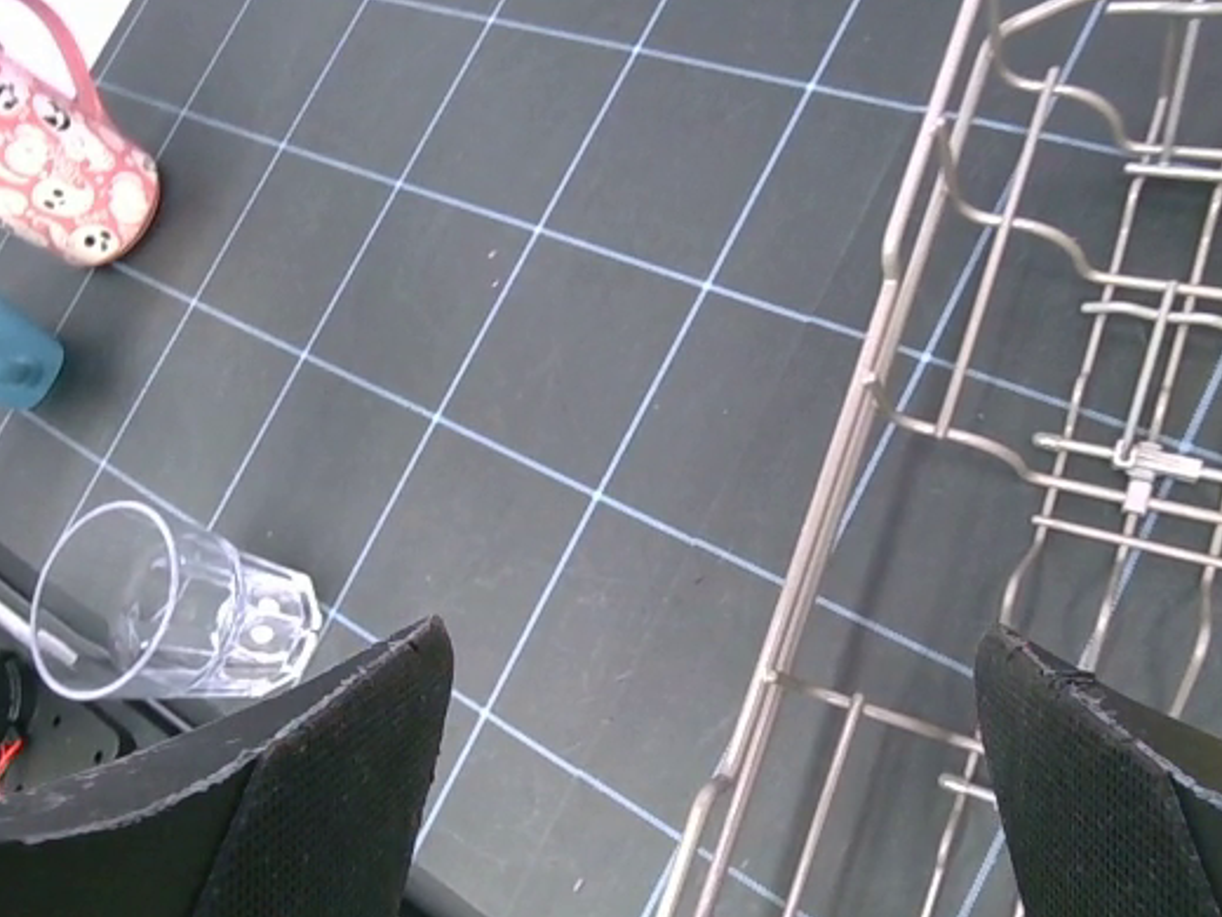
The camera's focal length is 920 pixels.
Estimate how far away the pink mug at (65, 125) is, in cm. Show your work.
Real size ~ 13.2 cm
Endpoints: (65, 29), (65, 259)
Apparent size = 259 - 29 = 230 px
Depth = focal length * real size / apparent size = 920 * 13.2 / 230 = 52.8 cm
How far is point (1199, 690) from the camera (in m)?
0.308
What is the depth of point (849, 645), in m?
0.356
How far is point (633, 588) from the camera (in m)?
0.394
